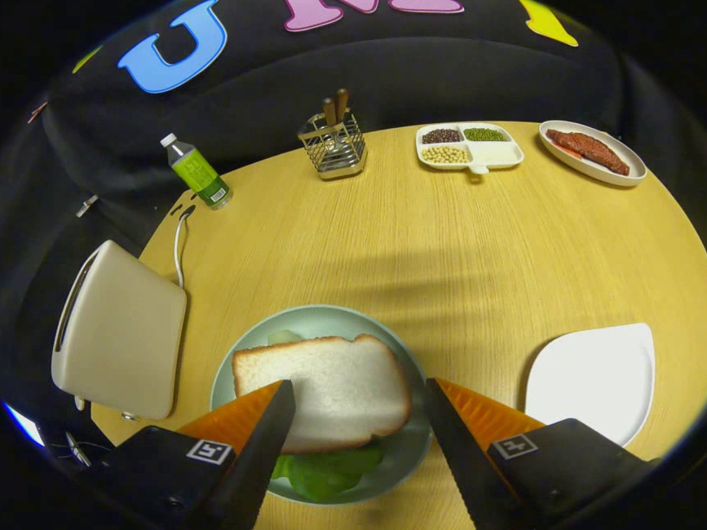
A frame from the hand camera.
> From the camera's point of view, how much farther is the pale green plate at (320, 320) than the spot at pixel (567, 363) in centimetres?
Around 8.8 cm, I think.
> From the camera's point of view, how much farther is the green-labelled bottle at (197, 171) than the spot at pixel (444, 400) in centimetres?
Around 31.6 cm, I think.
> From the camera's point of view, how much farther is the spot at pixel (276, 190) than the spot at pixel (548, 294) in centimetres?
Around 26.5 cm, I think.
